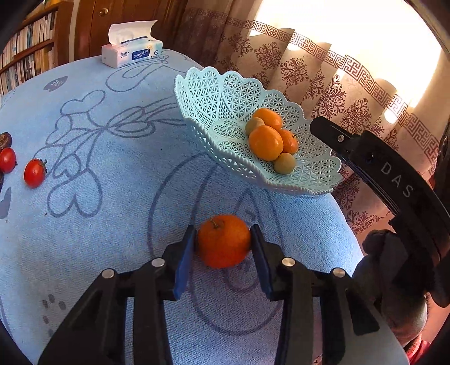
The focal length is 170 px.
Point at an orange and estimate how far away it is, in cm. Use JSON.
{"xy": [224, 238], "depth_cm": 10.4}
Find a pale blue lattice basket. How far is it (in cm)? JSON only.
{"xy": [218, 104], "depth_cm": 22.5}
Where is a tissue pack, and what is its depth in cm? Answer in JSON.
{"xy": [141, 47], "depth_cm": 25.6}
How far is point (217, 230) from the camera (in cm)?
10.7
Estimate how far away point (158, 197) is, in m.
0.137
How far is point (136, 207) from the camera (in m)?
0.126
